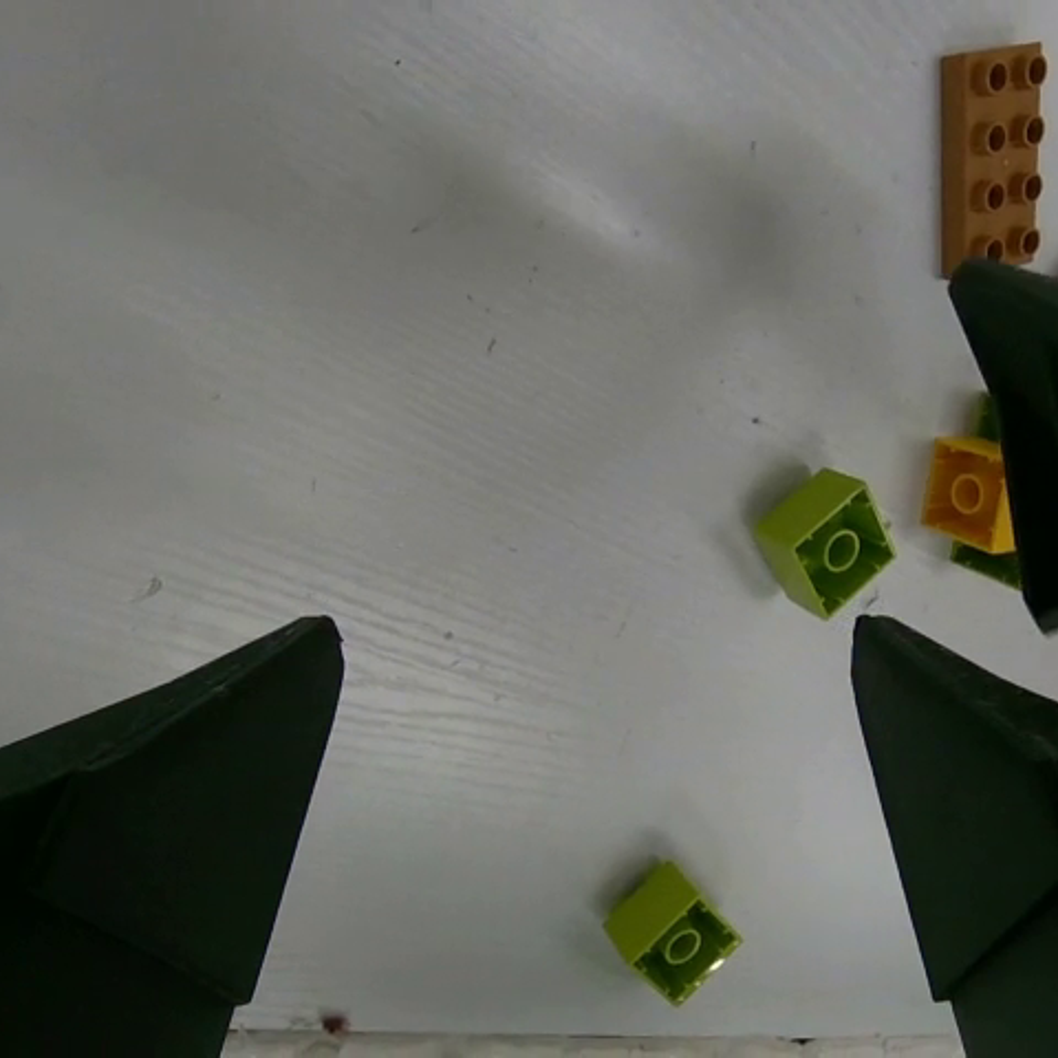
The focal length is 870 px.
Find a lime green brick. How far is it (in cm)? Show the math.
Position in the image: (668, 931)
Edges: (633, 895), (711, 973)
Apparent size = sqrt((711 - 633)**2 + (973 - 895)**2) = 110 px
Real size ~ 3.8 cm
Depth = focal length * real size / apparent size = 870 * 3.8 / 110 = 30.1 cm
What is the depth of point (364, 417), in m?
0.20
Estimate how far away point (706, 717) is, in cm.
28.2
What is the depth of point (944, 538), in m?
0.31
